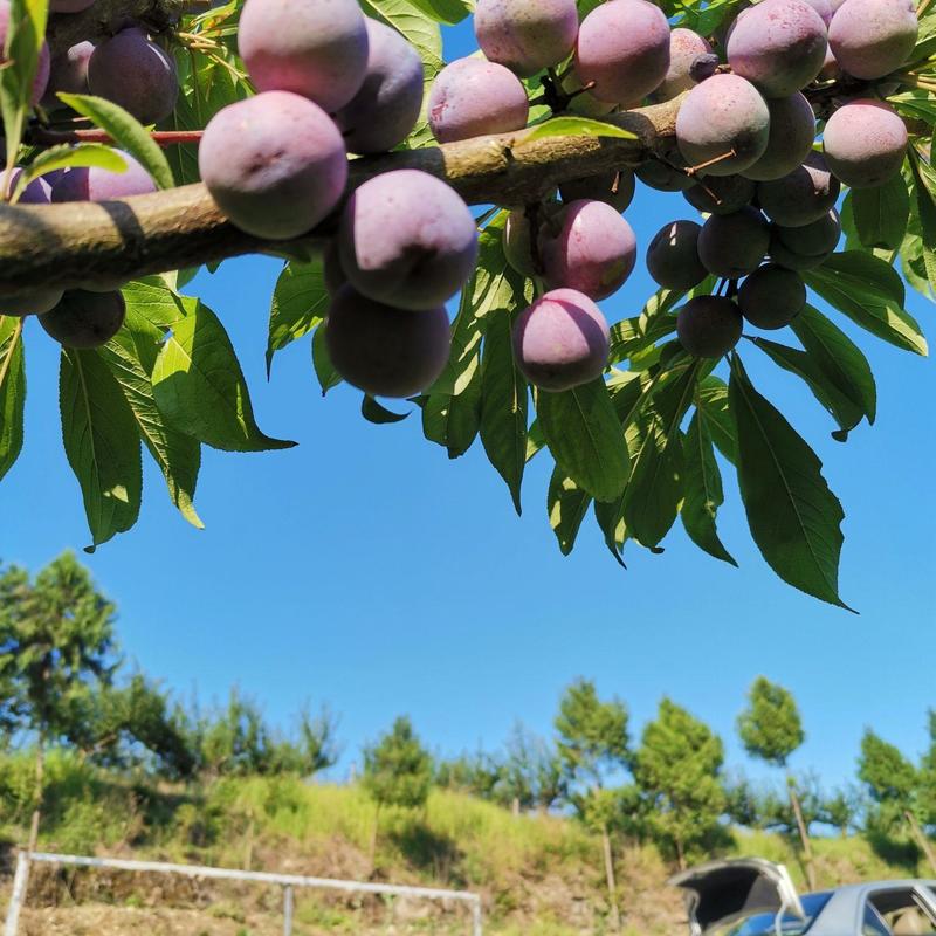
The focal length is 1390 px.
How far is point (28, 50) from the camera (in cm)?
43.3
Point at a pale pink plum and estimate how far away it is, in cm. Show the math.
Location: (274, 164)
Opposite edges: (214, 116), (331, 210)
Size in pixels = √((331 - 214)² + (210 - 116)²) = 150 px
True size ≈ 4.6 cm
Depth = focal length · true size / size in pixels = 1390 · 4.6 / 150 = 42.6 cm
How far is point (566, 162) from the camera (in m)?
0.492
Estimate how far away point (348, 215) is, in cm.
43.6
